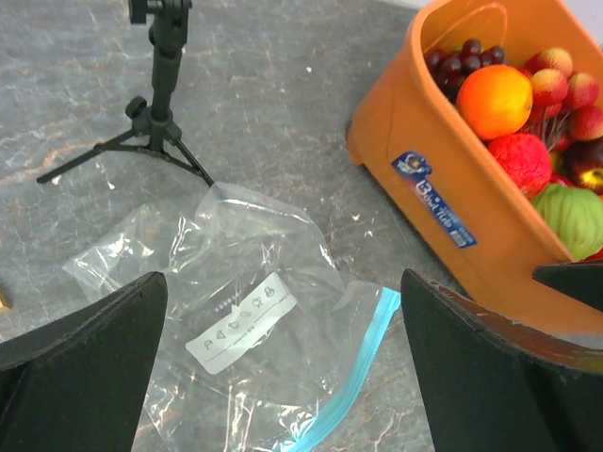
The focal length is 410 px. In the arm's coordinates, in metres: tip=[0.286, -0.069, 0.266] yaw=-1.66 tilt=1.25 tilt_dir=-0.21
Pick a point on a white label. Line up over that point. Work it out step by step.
White label: pixel (218, 347)
Where the gripper would land: (190, 337)
Gap right in the picture ≈ 0.026 m
Gap up in the picture ≈ -0.009 m
Picture right, in the arm's axes = (cos(yaw), sin(yaw)) = (cos(-1.66), sin(-1.66)) = (-0.089, -0.996)
Picture up, in the arm's axes = (-sin(yaw), cos(yaw)) = (0.996, -0.089)
Move = gap right × picture right + gap up × picture up = 0.026 × (-0.089, -0.996) + (-0.009) × (0.996, -0.089) = (-0.011, -0.025) m
Goal = tip + move = (0.286, -0.069) + (-0.011, -0.025) = (0.275, -0.094) m
Length of the move = √((-0.011)² + (-0.025)²) = 0.027 m
Lined up before the move (within 0.02 m)? 0.027 ≥ 0.02, so no
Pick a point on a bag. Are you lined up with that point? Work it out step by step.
Bag: pixel (276, 325)
Where the gripper would land: (190, 337)
Gap right in the picture ≈ 0.084 m
Gap up in the picture ≈ 0.014 m
Picture right, in the arm's axes = (cos(yaw), sin(yaw)) = (cos(-1.66), sin(-1.66)) = (-0.089, -0.996)
Picture up, in the arm's axes = (-sin(yaw), cos(yaw)) = (0.996, -0.089)
Move = gap right × picture right + gap up × picture up = 0.084 × (-0.089, -0.996) + 0.014 × (0.996, -0.089) = (0.006, -0.085) m
Goal = tip + move = (0.286, -0.069) + (0.006, -0.085) = (0.292, -0.154) m
Length of the move = √(0.006² + (-0.085)²) = 0.085 m
Lined up (within 0.02 m)? 0.085 ≥ 0.02, so no
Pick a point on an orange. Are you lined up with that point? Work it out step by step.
Orange: pixel (496, 93)
Where the gripper would land: (190, 337)
Gap right in the picture ≈ 0.261 m
Gap up in the picture ≈ 0.225 m
Picture right, in the arm's axes = (cos(yaw), sin(yaw)) = (cos(-1.66), sin(-1.66)) = (-0.089, -0.996)
Picture up, in the arm's axes = (-sin(yaw), cos(yaw)) = (0.996, -0.089)
Move = gap right × picture right + gap up × picture up = 0.261 × (-0.089, -0.996) + 0.225 × (0.996, -0.089) = (0.201, -0.280) m
Goal = tip + move = (0.286, -0.069) + (0.201, -0.280) = (0.487, -0.349) m
Length of the move = √(0.201² + (-0.280)²) = 0.345 m
Lined up (within 0.02 m)? 0.345 ≥ 0.02, so no
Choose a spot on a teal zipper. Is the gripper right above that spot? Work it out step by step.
Teal zipper: pixel (332, 414)
Where the gripper would land: (190, 337)
Gap right in the picture ≈ 0.116 m
Gap up in the picture ≈ -0.066 m
Picture right, in the arm's axes = (cos(yaw), sin(yaw)) = (cos(-1.66), sin(-1.66)) = (-0.089, -0.996)
Picture up, in the arm's axes = (-sin(yaw), cos(yaw)) = (0.996, -0.089)
Move = gap right × picture right + gap up × picture up = 0.116 × (-0.089, -0.996) + (-0.066) × (0.996, -0.089) = (-0.076, -0.110) m
Goal = tip + move = (0.286, -0.069) + (-0.076, -0.110) = (0.210, -0.179) m
Length of the move = √((-0.076)² + (-0.110)²) = 0.134 m
Lined up (within 0.02 m)? 0.134 ≥ 0.02, so no
